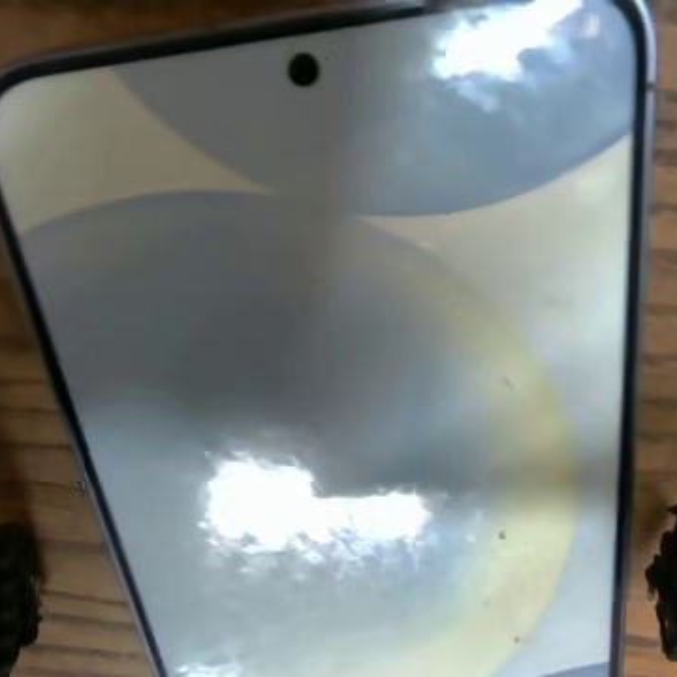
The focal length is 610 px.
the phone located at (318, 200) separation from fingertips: 5.5 centimeters
